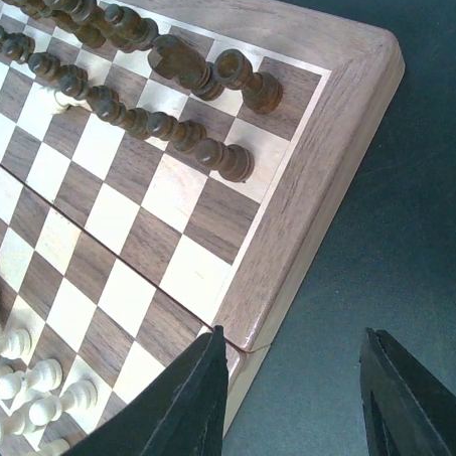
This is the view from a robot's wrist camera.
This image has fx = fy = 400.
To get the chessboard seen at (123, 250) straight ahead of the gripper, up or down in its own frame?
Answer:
Move down.
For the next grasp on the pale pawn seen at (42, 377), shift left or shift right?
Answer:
That's left.
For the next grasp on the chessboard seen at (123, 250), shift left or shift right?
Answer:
That's left.
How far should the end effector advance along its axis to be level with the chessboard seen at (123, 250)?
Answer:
Still 3.9 in.
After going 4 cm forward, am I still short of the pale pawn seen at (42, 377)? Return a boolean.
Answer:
True
